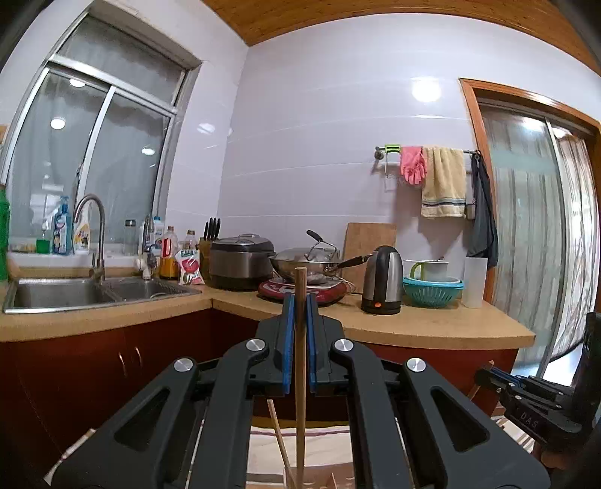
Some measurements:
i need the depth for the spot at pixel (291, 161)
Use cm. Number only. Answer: 139.7
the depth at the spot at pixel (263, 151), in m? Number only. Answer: 1.492
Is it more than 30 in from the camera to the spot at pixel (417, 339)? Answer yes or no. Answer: no
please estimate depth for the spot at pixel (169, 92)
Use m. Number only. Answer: 1.268
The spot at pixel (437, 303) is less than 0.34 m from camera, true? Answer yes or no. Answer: no
